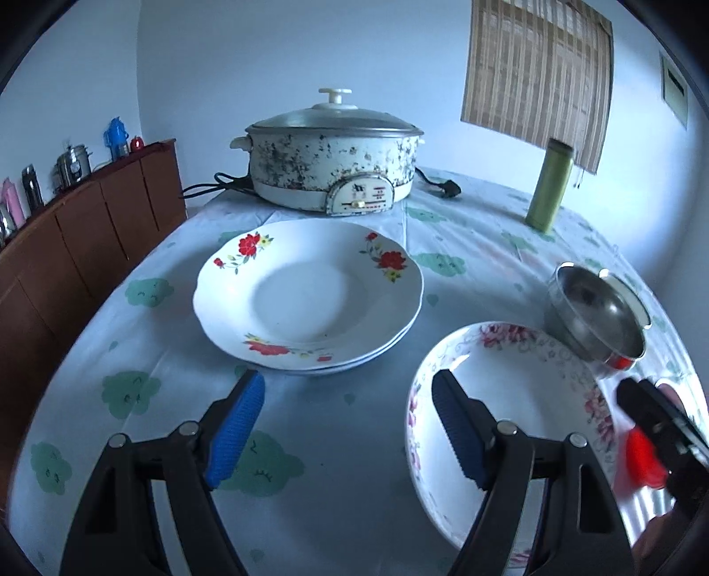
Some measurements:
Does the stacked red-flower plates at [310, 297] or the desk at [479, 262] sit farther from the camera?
the desk
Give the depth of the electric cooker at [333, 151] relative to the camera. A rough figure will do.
290 mm
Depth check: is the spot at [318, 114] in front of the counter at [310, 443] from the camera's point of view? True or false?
false
